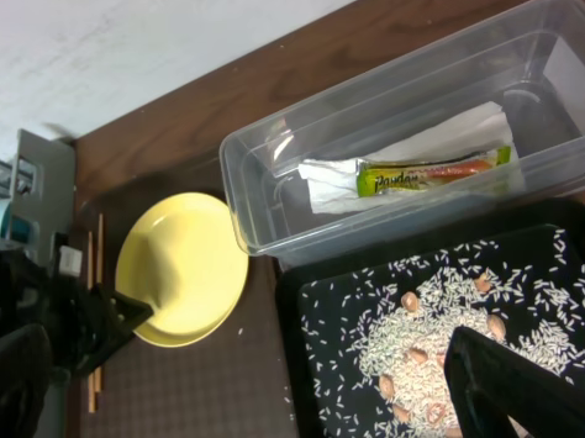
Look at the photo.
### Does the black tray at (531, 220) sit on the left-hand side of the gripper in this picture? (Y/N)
N

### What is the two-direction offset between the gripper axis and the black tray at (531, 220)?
right 25.3 centimeters, then down 7.9 centimeters

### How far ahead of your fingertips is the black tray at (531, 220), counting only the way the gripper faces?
24.7 centimeters

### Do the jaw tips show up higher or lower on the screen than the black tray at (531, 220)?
lower

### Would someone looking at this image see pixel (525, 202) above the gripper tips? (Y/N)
Y

